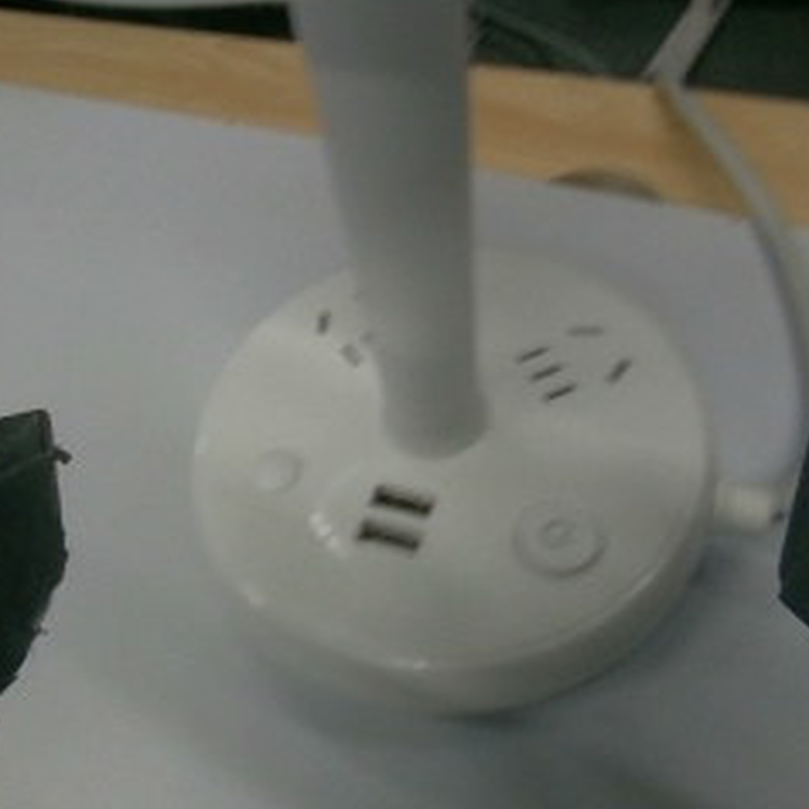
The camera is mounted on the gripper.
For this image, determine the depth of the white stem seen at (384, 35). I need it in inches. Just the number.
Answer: 3.7
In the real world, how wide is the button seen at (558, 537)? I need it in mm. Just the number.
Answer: 15
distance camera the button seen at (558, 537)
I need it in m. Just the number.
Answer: 0.146
